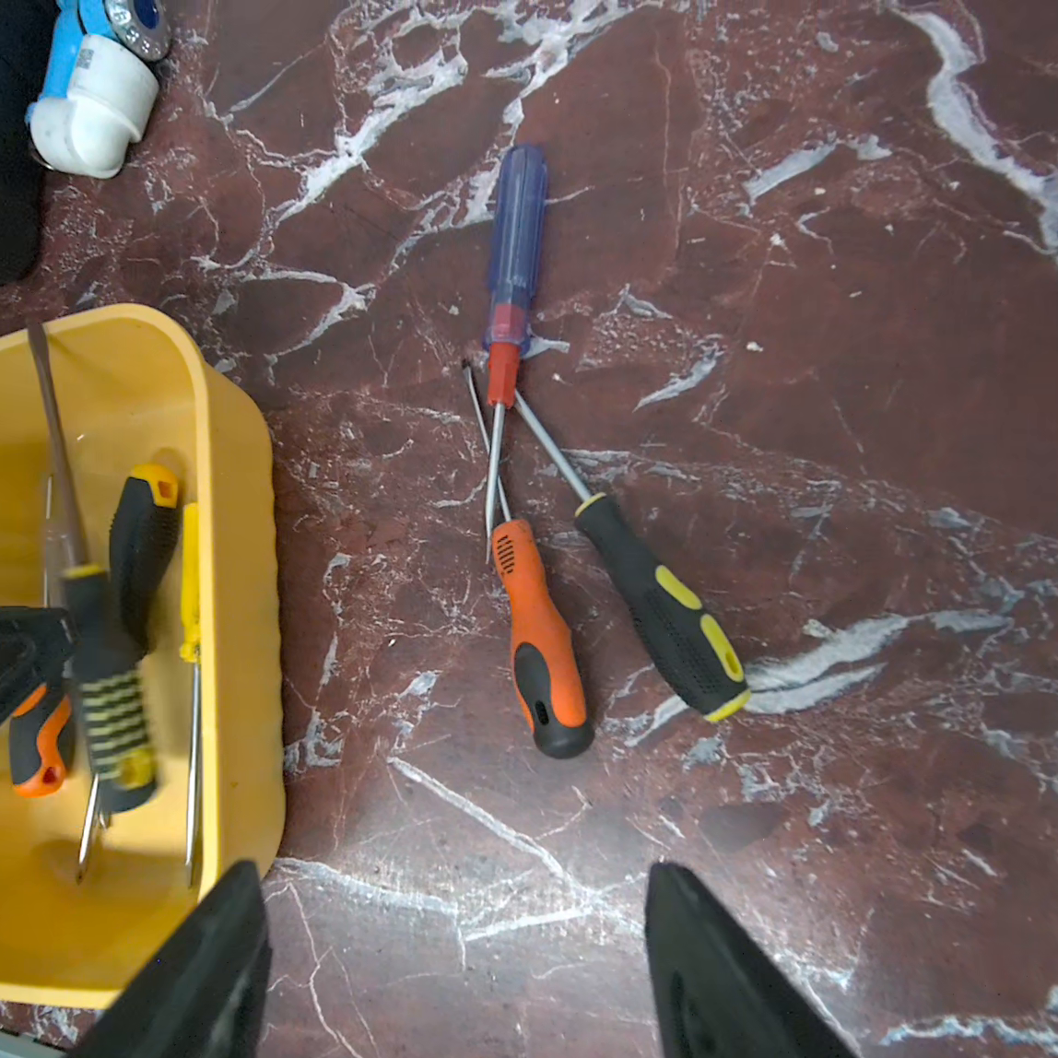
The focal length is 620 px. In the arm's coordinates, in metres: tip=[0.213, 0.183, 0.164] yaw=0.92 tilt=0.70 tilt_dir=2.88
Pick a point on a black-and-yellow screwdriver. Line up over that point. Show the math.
Black-and-yellow screwdriver: at (663, 613)
Going straight down, the gripper lands at: (578, 758)
Gap right in the picture ≈ 0.034 m
Gap up in the picture ≈ 0.050 m
Picture right, in the arm's axes = (cos(yaw), sin(yaw)) = (cos(0.92), sin(0.92)) = (0.606, 0.796)
Picture up, in the arm's axes = (-sin(yaw), cos(yaw)) = (-0.796, 0.606)
Move = gap right × picture right + gap up × picture up = 0.034 × (0.606, 0.796) + 0.050 × (-0.796, 0.606) = (-0.019, 0.057) m
Goal = tip + move = (0.213, 0.183) + (-0.019, 0.057) = (0.194, 0.240) m
Length of the move = √((-0.019)² + 0.057²) = 0.060 m
Lined up already (within 0.02 m)? 0.060 ≥ 0.02, so no
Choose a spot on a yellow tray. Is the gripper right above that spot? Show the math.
Yellow tray: at (242, 537)
Going straight down, the gripper lands at: (578, 758)
Gap right in the picture ≈ -0.125 m
Gap up in the picture ≈ 0.080 m
Picture right, in the arm's axes = (cos(yaw), sin(yaw)) = (cos(0.92), sin(0.92)) = (0.606, 0.796)
Picture up, in the arm's axes = (-sin(yaw), cos(yaw)) = (-0.796, 0.606)
Move = gap right × picture right + gap up × picture up = -0.125 × (0.606, 0.796) + 0.080 × (-0.796, 0.606) = (-0.139, -0.051) m
Goal = tip + move = (0.213, 0.183) + (-0.139, -0.051) = (0.074, 0.132) m
Length of the move = √((-0.139)² + (-0.051)²) = 0.148 m
Lined up (within 0.02 m)? 0.148 ≥ 0.02, so no
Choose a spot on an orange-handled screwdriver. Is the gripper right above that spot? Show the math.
Orange-handled screwdriver: at (546, 652)
Going straight down, the gripper lands at: (578, 758)
Gap right in the picture ≈ -0.007 m
Gap up in the picture ≈ 0.037 m
Picture right, in the arm's axes = (cos(yaw), sin(yaw)) = (cos(0.92), sin(0.92)) = (0.606, 0.796)
Picture up, in the arm's axes = (-sin(yaw), cos(yaw)) = (-0.796, 0.606)
Move = gap right × picture right + gap up × picture up = -0.007 × (0.606, 0.796) + 0.037 × (-0.796, 0.606) = (-0.034, 0.017) m
Goal = tip + move = (0.213, 0.183) + (-0.034, 0.017) = (0.179, 0.200) m
Length of the move = √((-0.034)² + 0.017²) = 0.038 m
Lined up (within 0.02 m)? 0.038 ≥ 0.02, so no
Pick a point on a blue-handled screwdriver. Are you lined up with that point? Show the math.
Blue-handled screwdriver: at (518, 240)
Going straight down, the gripper lands at: (578, 758)
Gap right in the picture ≈ -0.015 m
Gap up in the picture ≈ 0.192 m
Picture right, in the arm's axes = (cos(yaw), sin(yaw)) = (cos(0.92), sin(0.92)) = (0.606, 0.796)
Picture up, in the arm's axes = (-sin(yaw), cos(yaw)) = (-0.796, 0.606)
Move = gap right × picture right + gap up × picture up = -0.015 × (0.606, 0.796) + 0.192 × (-0.796, 0.606) = (-0.162, 0.104) m
Goal = tip + move = (0.213, 0.183) + (-0.162, 0.104) = (0.051, 0.287) m
Length of the move = √((-0.162)² + 0.104²) = 0.193 m
Lined up (within 0.02 m)? 0.193 ≥ 0.02, so no
